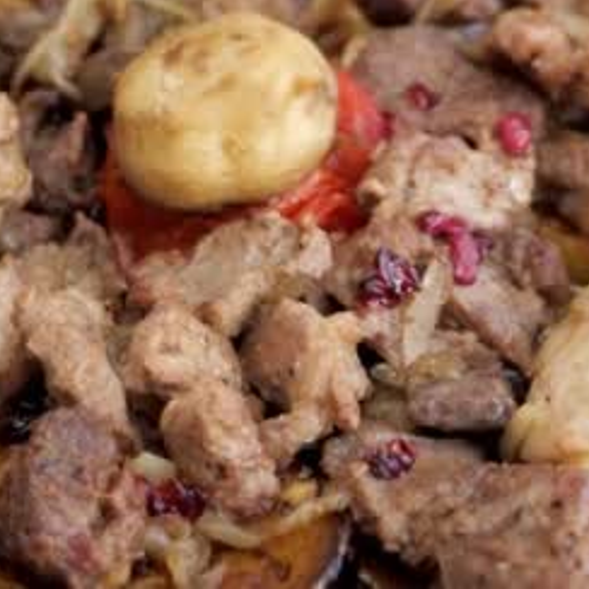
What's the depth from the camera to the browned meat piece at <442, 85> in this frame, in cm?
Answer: 51.9
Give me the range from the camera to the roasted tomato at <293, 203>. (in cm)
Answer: 47.9
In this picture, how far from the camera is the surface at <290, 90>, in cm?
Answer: 46.0
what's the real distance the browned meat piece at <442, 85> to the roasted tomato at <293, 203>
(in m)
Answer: 0.063
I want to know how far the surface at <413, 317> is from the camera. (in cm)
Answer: 45.2
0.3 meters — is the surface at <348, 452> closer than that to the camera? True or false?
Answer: false
